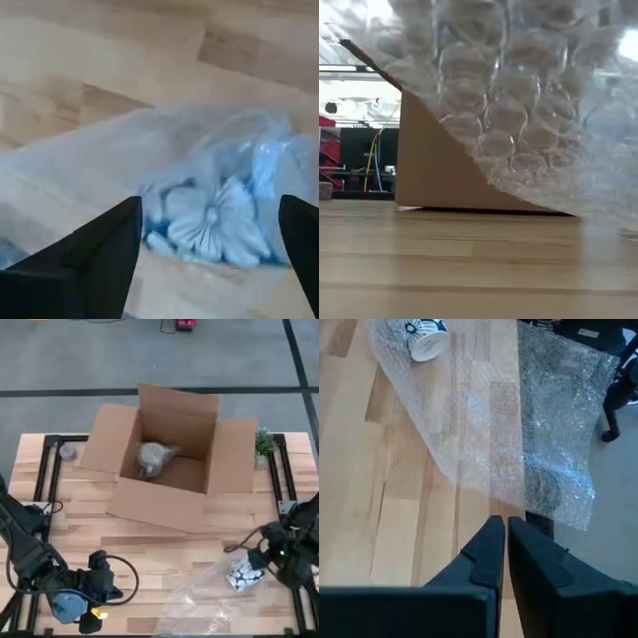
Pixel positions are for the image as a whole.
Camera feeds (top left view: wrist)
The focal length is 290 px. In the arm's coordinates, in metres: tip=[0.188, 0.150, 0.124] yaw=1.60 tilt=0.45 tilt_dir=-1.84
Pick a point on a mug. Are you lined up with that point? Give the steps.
Mug: pixel (210, 220)
Where the gripper would land: (269, 152)
Error right in the image ≈ -0.042 m
Error up in the image ≈ -0.061 m
Image right, in the arm's axes = (cos(yaw), sin(yaw)) = (cos(1.60), sin(1.60)) = (-0.029, 1.000)
Image up, in the arm's axes = (-sin(yaw), cos(yaw)) = (-1.000, -0.029)
Move = error right · image right + error up · image up = -0.042 · (-0.029, 1.000) + (-0.061) · (-1.000, -0.029) = (0.062, -0.040) m
Goal = tip + move = (0.188, 0.150) + (0.062, -0.040) = (0.250, 0.110) m
Distance to move = √(0.062² + (-0.040)²) = 0.074 m
Lined up (within 0.02 m)? 0.074 ≥ 0.02, so no
